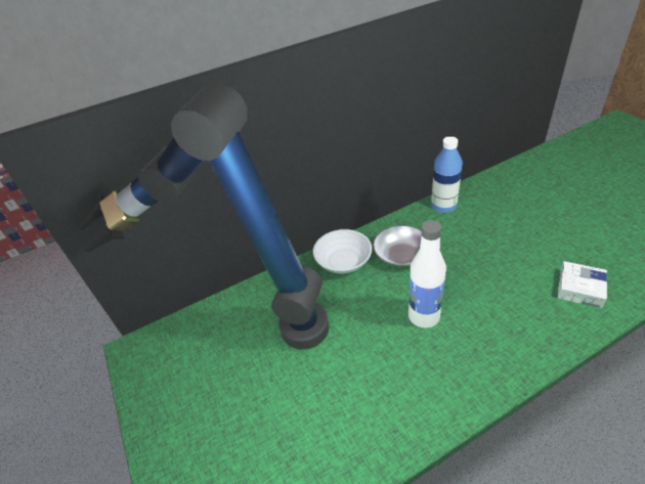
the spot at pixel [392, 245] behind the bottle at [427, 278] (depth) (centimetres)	25.9
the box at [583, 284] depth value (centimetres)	85.0
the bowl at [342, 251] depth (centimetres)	101.9
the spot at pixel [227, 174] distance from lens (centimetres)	61.2
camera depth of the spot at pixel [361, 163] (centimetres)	125.3
